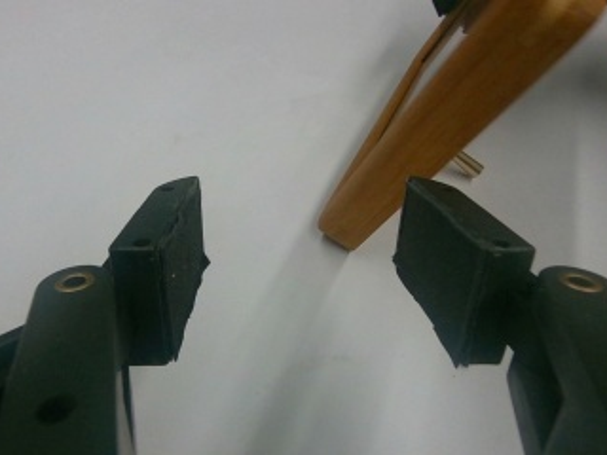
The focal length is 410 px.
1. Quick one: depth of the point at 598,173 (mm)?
251 mm
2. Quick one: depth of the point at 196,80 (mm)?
275 mm
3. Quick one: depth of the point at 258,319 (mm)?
165 mm
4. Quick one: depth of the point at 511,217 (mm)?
219 mm
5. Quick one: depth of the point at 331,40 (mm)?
330 mm
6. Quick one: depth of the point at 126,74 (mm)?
272 mm
